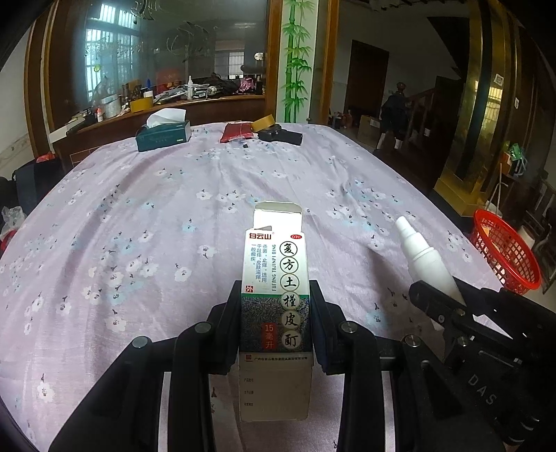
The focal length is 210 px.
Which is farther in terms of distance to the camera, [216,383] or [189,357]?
[216,383]

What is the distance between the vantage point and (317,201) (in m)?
0.300

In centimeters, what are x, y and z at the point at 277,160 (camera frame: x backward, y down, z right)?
(-41.1, -14.2, 0.3)

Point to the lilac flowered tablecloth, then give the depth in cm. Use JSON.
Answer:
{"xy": [156, 216], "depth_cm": 25.9}

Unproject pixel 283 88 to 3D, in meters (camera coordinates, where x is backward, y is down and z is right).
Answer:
(-0.890, -0.708, 0.037)

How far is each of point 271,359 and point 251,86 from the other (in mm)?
991

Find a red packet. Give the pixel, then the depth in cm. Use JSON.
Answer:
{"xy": [235, 132], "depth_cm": 53.0}

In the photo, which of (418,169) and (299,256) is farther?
(418,169)

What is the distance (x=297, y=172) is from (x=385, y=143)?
3.158m

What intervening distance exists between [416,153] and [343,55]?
8.947 ft

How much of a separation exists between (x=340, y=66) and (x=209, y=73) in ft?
13.318

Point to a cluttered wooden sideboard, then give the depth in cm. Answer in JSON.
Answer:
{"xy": [156, 104], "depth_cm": 71.0}

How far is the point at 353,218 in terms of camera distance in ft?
0.895

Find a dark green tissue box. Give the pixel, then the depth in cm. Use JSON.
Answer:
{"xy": [163, 137], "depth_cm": 46.5}

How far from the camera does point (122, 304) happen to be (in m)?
0.155

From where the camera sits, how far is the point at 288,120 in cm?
101.2

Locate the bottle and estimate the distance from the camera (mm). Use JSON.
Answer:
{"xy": [424, 257], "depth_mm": 129}

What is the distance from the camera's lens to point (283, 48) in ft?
2.427

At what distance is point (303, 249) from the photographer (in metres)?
0.119

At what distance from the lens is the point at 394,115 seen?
2.266 m

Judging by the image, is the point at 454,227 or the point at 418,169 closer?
the point at 454,227

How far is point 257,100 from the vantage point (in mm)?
792
